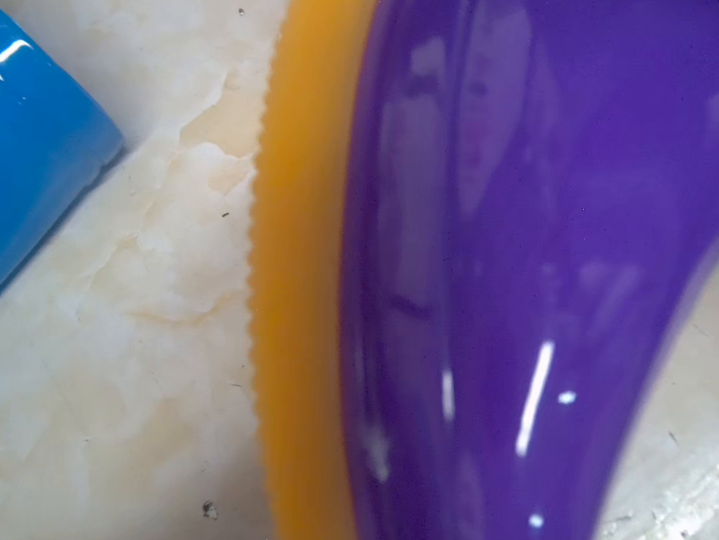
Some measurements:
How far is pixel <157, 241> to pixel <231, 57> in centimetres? 6.7
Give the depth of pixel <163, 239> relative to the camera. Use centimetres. 15.1
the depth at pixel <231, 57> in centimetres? 17.0
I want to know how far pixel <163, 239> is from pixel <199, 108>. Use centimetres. 4.5
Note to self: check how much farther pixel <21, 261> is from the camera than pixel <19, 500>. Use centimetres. 2.1
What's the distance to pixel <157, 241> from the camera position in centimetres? 15.1
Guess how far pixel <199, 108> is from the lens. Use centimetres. 16.5
